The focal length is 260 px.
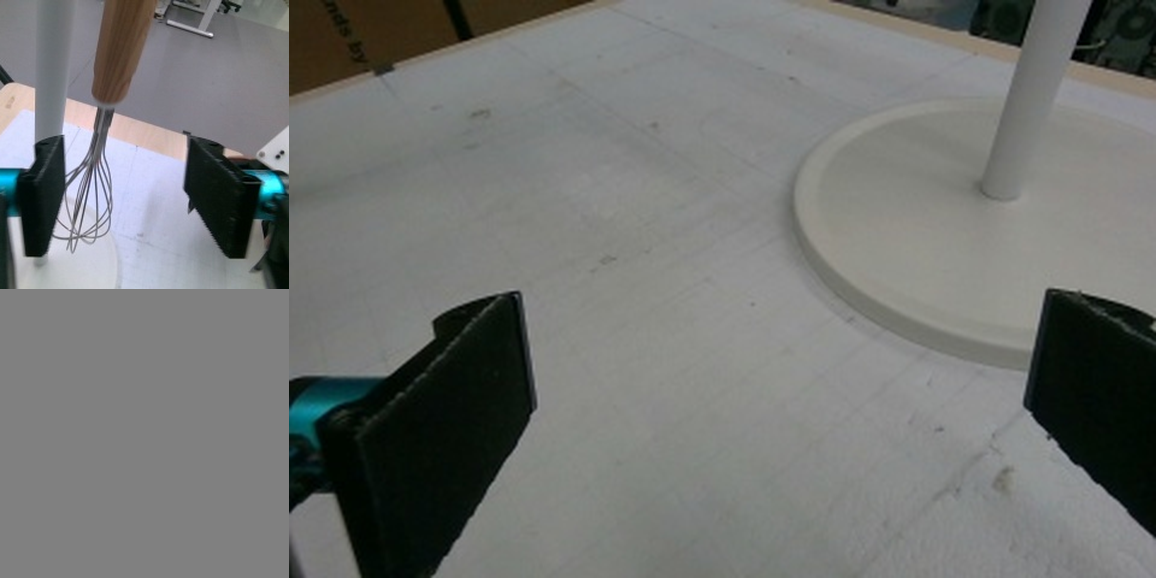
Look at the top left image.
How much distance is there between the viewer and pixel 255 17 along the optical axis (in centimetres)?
357.7

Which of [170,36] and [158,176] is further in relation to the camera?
[170,36]

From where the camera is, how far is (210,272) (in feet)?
1.33

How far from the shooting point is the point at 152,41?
90.68 inches

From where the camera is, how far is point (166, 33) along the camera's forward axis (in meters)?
2.51

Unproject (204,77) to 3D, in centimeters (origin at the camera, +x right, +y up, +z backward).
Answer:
(44.6, 51.4, -211.0)

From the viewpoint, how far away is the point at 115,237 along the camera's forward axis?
0.39 m

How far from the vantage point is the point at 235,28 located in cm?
309.4

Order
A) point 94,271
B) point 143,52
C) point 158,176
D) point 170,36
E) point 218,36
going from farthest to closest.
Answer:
point 218,36 > point 170,36 > point 143,52 > point 158,176 > point 94,271

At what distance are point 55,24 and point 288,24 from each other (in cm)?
428.0

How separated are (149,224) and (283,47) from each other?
10.490 ft

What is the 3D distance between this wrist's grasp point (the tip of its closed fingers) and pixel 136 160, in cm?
39.3

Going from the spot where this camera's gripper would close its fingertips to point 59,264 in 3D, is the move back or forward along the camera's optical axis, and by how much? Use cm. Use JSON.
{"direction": "forward", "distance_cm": 21.9}

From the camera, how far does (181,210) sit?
0.47 m

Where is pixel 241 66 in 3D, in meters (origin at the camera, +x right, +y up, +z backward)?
(0.821, 0.672, -2.420)

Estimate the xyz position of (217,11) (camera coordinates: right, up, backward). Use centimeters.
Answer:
(86.5, 161.9, -334.8)

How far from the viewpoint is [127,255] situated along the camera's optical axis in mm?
382

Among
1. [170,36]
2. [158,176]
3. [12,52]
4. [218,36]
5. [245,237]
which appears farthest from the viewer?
[218,36]

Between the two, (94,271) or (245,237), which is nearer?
(245,237)

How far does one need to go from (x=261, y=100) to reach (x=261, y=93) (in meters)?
0.11

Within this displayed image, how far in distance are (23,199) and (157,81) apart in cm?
188.1

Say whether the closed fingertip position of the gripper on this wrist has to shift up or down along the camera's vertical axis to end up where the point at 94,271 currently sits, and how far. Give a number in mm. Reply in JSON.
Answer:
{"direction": "down", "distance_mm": 163}

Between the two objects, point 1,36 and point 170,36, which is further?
point 170,36

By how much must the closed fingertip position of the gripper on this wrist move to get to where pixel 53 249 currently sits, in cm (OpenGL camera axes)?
(-11.5, -13.7, -22.8)

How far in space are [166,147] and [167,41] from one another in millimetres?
2052

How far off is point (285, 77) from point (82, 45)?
178.5 cm

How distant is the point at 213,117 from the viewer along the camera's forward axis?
1777 millimetres
